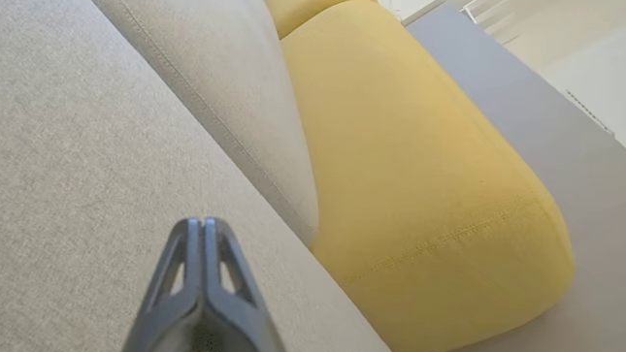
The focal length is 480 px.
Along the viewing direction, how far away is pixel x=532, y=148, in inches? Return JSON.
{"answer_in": 49.4}
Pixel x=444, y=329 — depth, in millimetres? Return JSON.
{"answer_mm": 904}
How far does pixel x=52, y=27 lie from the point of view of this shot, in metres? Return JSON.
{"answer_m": 0.286}
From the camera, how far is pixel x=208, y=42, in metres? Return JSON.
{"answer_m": 0.679}
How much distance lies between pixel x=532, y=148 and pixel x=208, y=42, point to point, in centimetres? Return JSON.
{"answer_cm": 88.0}
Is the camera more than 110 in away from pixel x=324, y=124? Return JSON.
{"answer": false}
